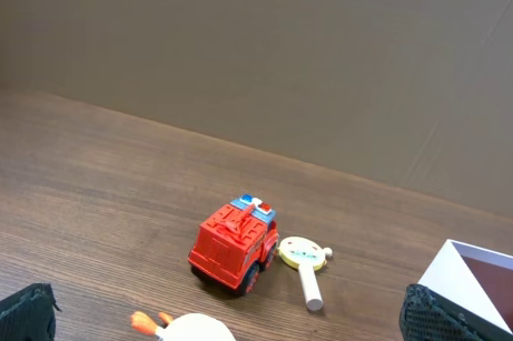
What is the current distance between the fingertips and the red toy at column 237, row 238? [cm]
Looks like 20.4 cm.
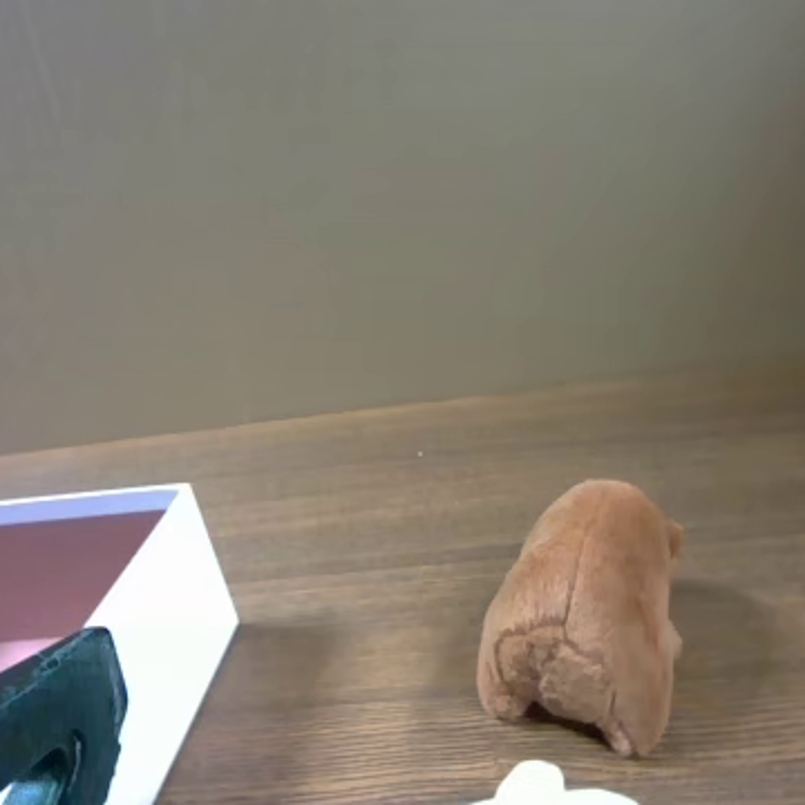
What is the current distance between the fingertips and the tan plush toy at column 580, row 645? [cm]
Looks like 19.2 cm.
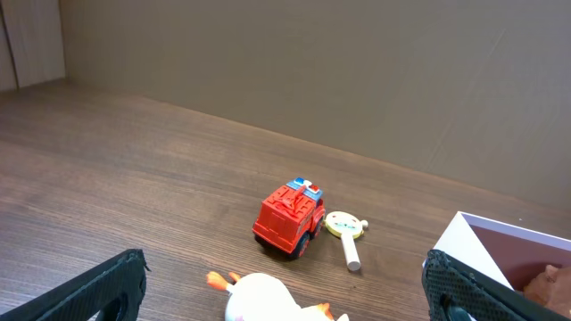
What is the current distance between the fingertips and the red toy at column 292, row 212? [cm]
Looks like 20.4 cm.
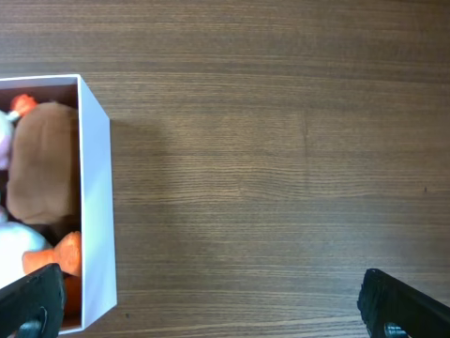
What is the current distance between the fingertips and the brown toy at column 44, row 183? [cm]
Looks like 19.2 cm.
